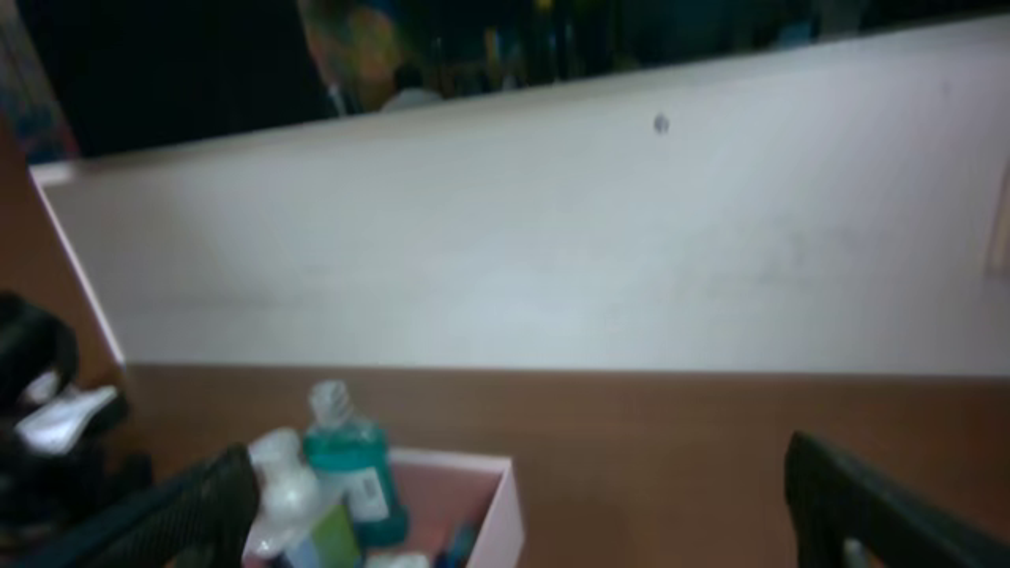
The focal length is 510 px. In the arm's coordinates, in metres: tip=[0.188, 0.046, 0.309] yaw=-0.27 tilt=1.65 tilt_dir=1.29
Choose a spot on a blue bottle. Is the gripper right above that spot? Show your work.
Blue bottle: pixel (344, 448)
Going straight down, the gripper lands: below the picture
Offset right in the picture ≈ -0.167 m
Offset up in the picture ≈ 0.287 m
Picture right, in the arm's axes = (cos(yaw), sin(yaw)) = (cos(-0.27), sin(-0.27)) = (0.964, -0.267)
Picture up, in the arm's axes = (-sin(yaw), cos(yaw)) = (0.267, 0.964)
Move = offset right × picture right + offset up × picture up = -0.167 × (0.964, -0.267) + 0.287 × (0.267, 0.964) = (-0.084, 0.321) m
Target = tip + move = (0.188, 0.046) + (-0.084, 0.321) = (0.104, 0.367) m
Length of the move = √((-0.084)² + 0.321²) = 0.332 m
Lined up (within 0.02 m)? 0.332 ≥ 0.02, so no
